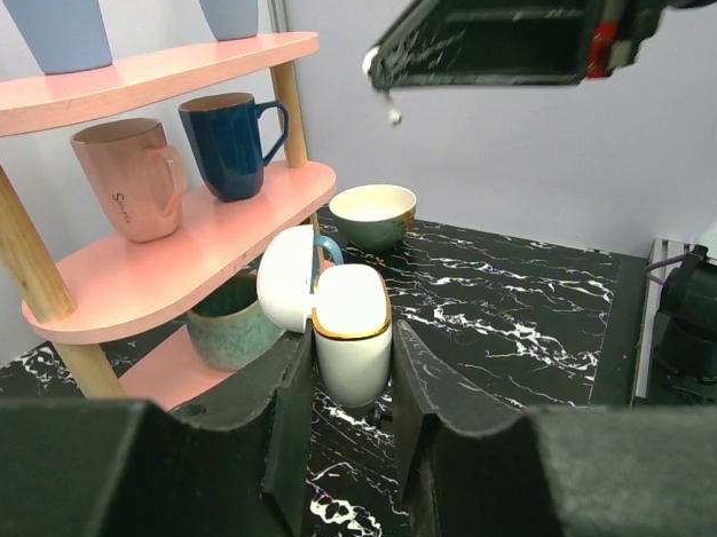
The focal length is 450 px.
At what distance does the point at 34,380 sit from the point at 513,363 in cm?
62.6

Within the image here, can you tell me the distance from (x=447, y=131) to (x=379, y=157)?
161 millimetres

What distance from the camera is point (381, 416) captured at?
0.493 metres

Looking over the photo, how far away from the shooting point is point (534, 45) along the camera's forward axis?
0.582ft

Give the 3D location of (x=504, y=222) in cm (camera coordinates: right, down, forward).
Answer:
(28.4, -8.9, 86.8)

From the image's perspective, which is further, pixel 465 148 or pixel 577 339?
pixel 465 148

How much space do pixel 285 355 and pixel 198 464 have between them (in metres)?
0.062

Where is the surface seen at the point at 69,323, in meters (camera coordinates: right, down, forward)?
(-0.235, 0.045, 0.358)

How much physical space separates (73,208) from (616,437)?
76.6cm

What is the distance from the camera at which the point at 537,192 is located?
811 mm

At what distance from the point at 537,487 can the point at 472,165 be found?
0.861 meters

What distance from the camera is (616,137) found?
707mm

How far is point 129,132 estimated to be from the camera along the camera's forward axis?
41.5cm

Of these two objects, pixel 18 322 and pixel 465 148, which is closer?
pixel 18 322

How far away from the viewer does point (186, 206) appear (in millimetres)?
541

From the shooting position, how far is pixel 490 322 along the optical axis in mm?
611

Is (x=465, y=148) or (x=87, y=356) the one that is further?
(x=465, y=148)

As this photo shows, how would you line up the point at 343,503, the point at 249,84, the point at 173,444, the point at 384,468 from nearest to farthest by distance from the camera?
the point at 173,444
the point at 343,503
the point at 384,468
the point at 249,84

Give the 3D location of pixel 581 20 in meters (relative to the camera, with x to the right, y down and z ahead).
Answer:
(0.082, -0.091, 0.163)

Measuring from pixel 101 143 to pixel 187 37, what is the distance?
1.448 ft

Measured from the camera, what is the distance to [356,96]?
89.9 cm

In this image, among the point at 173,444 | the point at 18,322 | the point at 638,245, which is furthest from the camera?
the point at 638,245

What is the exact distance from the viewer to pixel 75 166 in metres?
0.639
